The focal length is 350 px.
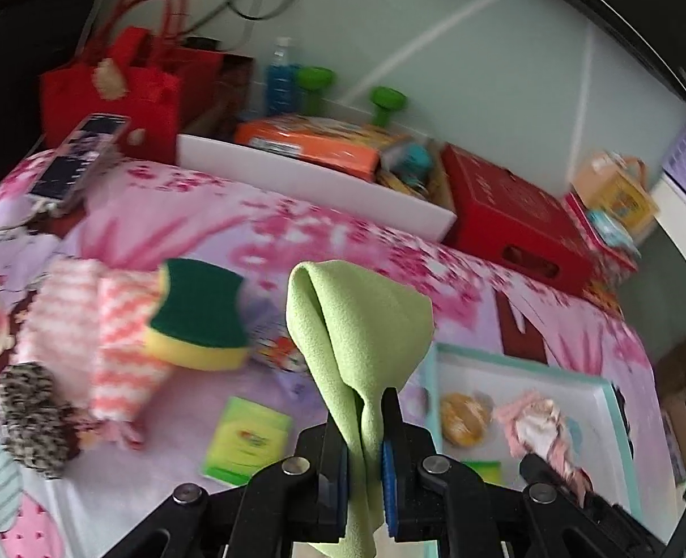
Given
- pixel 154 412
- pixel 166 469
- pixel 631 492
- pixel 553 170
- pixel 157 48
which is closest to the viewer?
pixel 166 469

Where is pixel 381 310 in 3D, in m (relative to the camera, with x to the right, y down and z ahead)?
(0.013, 0.010, 0.114)

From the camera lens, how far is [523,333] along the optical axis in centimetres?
40.7

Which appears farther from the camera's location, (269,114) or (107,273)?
(269,114)

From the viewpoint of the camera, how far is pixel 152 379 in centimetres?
20.2

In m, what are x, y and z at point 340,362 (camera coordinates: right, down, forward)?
(-0.001, 0.023, 0.095)

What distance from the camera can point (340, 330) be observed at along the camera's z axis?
97mm

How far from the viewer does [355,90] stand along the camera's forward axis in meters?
0.644

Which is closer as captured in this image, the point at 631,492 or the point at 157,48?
the point at 631,492

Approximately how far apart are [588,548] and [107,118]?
22.39 inches

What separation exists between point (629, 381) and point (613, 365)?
4.6cm

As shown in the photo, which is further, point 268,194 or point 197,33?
point 197,33

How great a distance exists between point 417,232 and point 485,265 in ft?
0.366

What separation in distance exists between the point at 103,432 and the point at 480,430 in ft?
1.026

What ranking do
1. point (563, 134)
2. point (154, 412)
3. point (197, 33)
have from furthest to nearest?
point (563, 134) > point (197, 33) > point (154, 412)

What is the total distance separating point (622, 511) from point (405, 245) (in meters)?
0.384

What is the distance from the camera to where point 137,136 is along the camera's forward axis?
1.390 ft

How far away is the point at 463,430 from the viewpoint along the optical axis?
0.884 feet

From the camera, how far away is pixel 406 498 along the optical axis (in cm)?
6.5

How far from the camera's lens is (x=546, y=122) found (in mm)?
630

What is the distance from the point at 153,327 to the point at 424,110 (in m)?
0.666

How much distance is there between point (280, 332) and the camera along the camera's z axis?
0.283 meters

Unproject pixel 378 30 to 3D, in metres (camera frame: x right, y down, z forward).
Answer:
(0.062, -0.484, 0.550)
